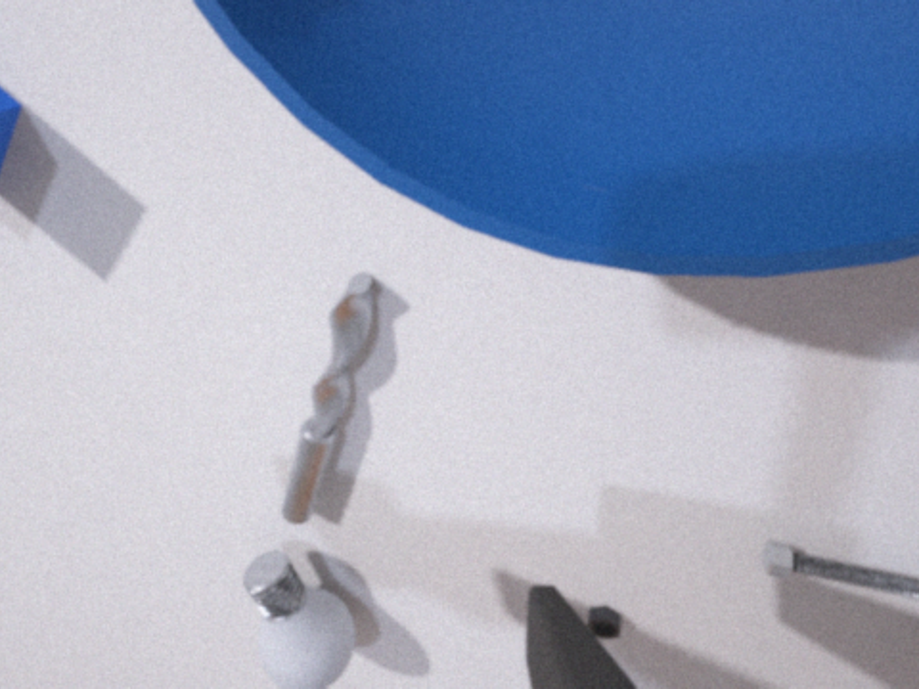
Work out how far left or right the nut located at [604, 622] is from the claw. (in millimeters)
Roughly 93 millimeters right.
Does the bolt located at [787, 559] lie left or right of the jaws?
I'd say right.
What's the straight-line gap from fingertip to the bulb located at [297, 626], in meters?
0.106 meters from the fingertips.
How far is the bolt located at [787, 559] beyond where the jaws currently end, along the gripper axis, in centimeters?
Looks like 4.0 centimeters.
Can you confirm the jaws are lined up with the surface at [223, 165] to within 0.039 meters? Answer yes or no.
no
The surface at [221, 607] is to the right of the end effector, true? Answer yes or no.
no
